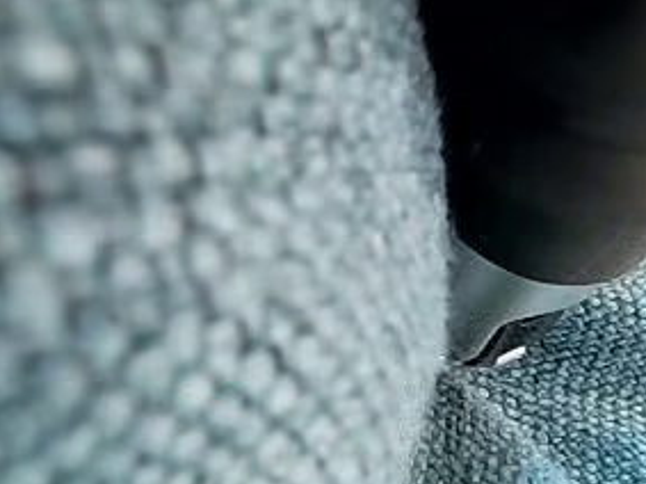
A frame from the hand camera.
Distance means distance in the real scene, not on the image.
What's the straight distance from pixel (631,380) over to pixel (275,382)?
Around 2.3 inches.
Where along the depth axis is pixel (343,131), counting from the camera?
Around 2.3 inches.
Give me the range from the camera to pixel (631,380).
Around 3.8 inches.
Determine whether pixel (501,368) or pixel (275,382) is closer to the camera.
Pixel (275,382).
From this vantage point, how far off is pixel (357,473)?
Around 2.7 inches.
